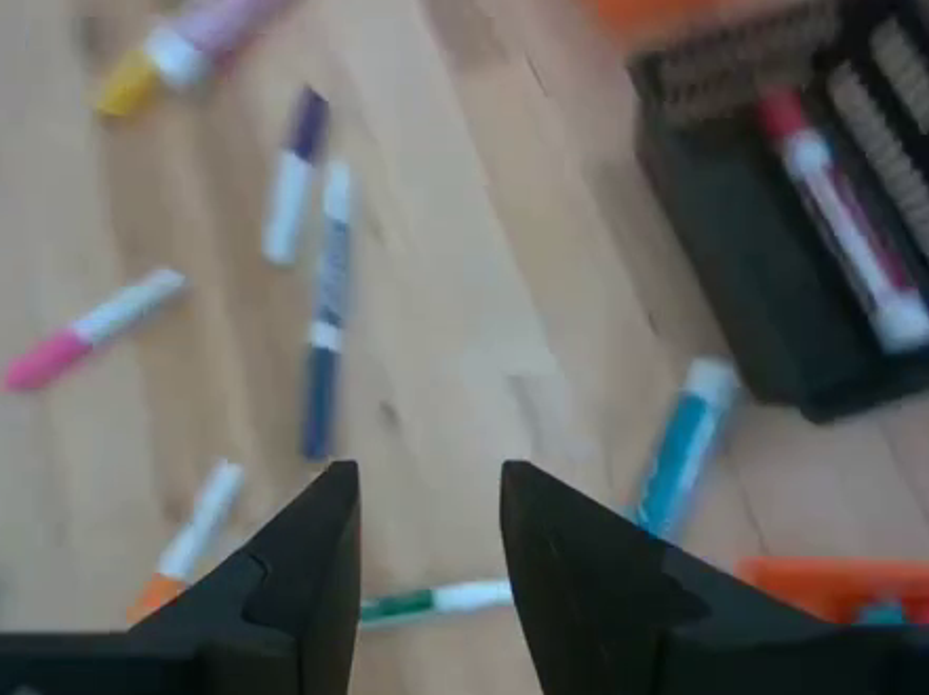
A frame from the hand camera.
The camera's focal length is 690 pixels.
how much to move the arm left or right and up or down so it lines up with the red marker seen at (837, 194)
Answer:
Right 18.2 centimetres, then up 2.4 centimetres
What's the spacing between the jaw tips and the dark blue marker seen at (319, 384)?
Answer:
Approx. 18.1 centimetres
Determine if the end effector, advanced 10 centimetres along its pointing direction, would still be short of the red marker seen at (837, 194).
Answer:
Yes
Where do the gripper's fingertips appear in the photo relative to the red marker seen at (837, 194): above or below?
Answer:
Below
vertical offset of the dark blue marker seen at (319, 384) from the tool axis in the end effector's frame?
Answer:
Down 5.3 centimetres
